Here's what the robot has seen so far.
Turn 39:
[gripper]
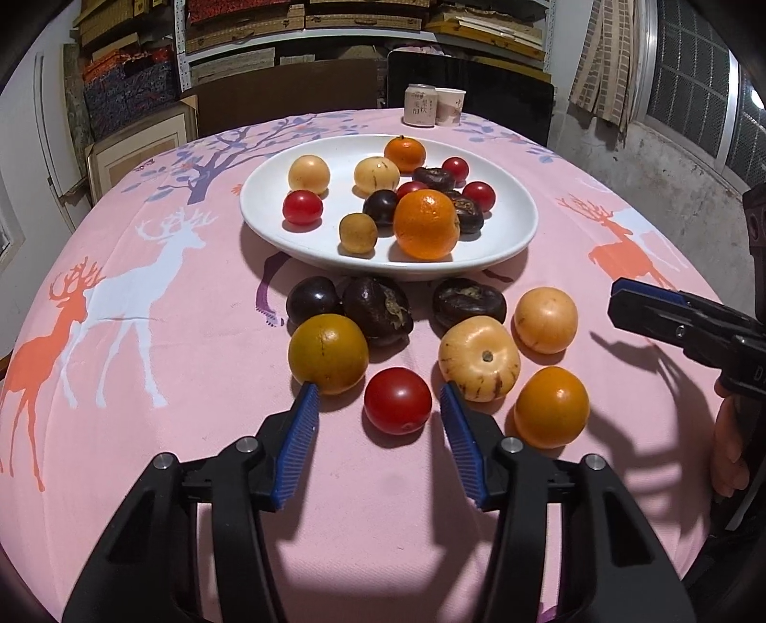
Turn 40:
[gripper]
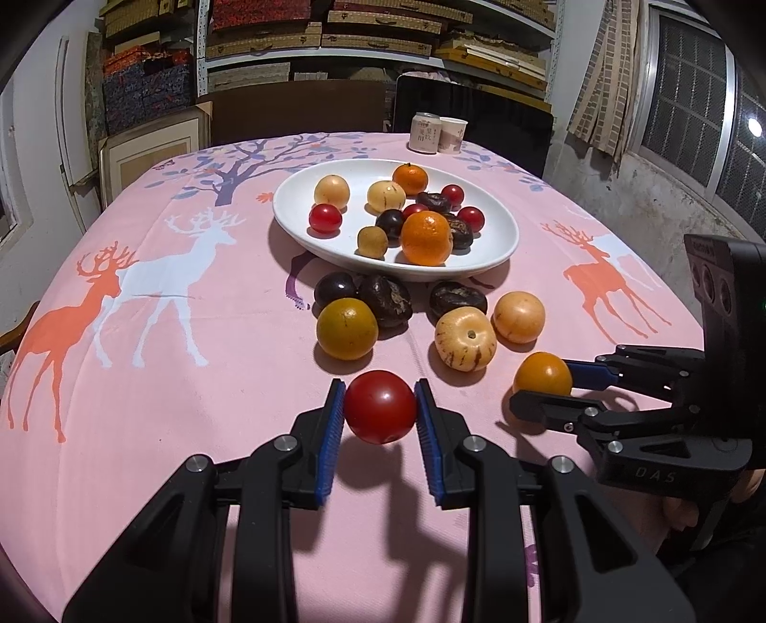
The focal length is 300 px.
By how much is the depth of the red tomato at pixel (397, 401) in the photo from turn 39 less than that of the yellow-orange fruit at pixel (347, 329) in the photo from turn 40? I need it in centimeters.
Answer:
4.9 cm.
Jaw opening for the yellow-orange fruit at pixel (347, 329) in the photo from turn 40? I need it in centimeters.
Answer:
3.6 cm.
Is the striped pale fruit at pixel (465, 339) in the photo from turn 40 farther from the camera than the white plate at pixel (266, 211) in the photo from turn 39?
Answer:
Nope.
